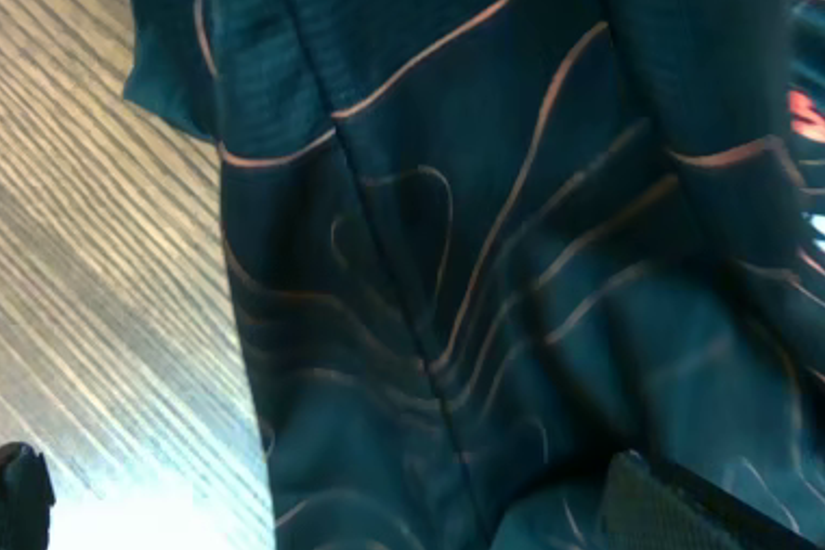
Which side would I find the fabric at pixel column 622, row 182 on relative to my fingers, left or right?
right

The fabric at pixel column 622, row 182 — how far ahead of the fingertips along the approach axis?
approx. 11.3 centimetres

